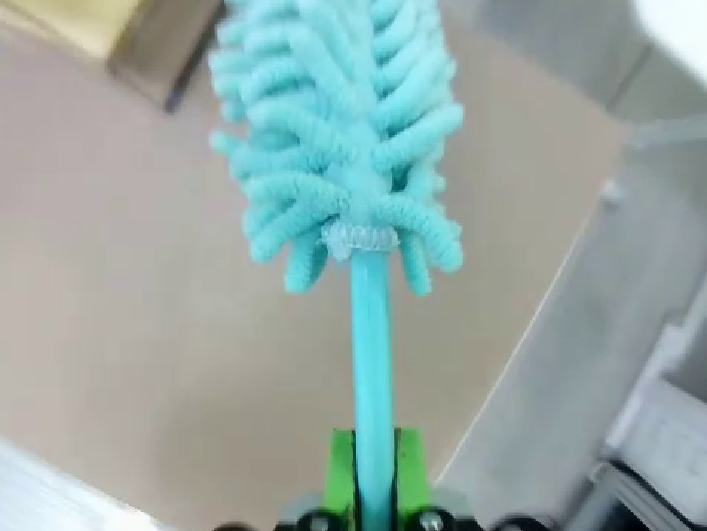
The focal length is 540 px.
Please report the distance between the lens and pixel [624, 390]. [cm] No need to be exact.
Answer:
Approx. 142 cm.
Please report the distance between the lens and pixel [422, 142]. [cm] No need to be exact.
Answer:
Approx. 12 cm.
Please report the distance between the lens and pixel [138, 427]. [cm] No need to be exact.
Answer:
Approx. 48 cm.
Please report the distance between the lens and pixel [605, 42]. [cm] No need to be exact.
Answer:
Approx. 134 cm.
